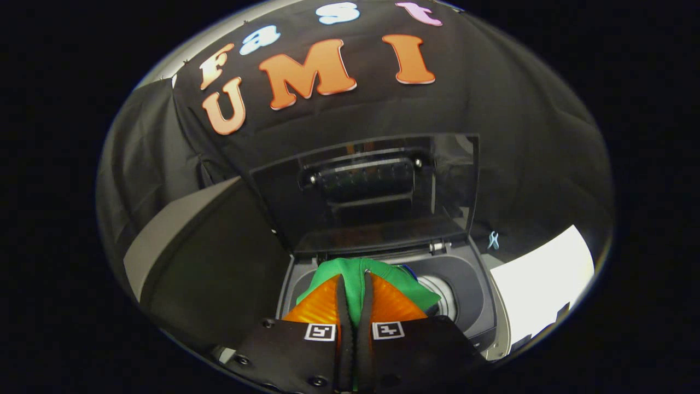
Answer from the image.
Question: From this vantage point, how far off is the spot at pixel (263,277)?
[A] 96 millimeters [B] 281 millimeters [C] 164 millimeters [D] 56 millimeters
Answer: [B] 281 millimeters

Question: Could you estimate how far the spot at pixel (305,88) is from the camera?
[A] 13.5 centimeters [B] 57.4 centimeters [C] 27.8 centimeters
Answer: [B] 57.4 centimeters

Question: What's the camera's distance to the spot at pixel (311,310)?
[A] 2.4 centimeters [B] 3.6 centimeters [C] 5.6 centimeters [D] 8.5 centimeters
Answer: [D] 8.5 centimeters

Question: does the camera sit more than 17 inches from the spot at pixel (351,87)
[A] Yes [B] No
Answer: [A] Yes

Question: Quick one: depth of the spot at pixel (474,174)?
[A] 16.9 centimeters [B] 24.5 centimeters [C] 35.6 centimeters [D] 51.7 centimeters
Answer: [B] 24.5 centimeters

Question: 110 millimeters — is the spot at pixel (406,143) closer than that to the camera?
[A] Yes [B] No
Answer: [B] No

